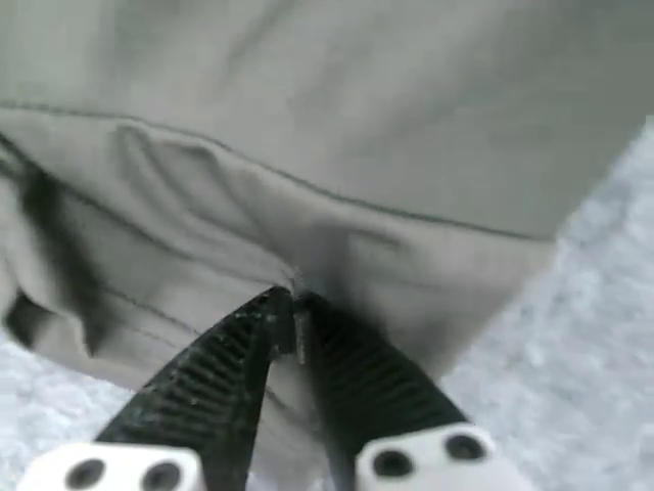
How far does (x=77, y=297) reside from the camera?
0.12 metres

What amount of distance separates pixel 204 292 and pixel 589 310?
0.10 meters

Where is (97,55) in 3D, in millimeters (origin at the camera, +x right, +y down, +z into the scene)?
(-50, -41, 105)

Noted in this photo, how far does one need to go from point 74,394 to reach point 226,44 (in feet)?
0.36

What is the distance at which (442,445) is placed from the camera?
77 mm

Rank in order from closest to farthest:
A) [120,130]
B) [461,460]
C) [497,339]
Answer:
[461,460], [120,130], [497,339]

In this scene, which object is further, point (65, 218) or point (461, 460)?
point (65, 218)

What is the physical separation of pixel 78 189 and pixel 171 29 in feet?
0.15

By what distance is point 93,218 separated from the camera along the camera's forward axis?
12.2cm

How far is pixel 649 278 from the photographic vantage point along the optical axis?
0.12 meters

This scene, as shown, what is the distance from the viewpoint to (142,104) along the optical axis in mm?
108

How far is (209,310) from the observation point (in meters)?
0.13

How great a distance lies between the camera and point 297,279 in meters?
0.13

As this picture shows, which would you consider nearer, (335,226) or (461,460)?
(461,460)

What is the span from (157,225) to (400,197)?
6.2 centimetres

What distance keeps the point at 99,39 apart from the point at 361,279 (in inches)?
3.28

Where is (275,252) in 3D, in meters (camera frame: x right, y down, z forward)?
(-0.012, 0.004, 0.122)

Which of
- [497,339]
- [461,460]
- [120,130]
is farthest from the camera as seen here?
[497,339]

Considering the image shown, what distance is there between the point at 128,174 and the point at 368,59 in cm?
6.3

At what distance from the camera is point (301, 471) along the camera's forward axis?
0.14 meters

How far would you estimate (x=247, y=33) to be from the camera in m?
0.10

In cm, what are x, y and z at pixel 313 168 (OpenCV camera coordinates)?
(-0.2, -1.7, 11.0)
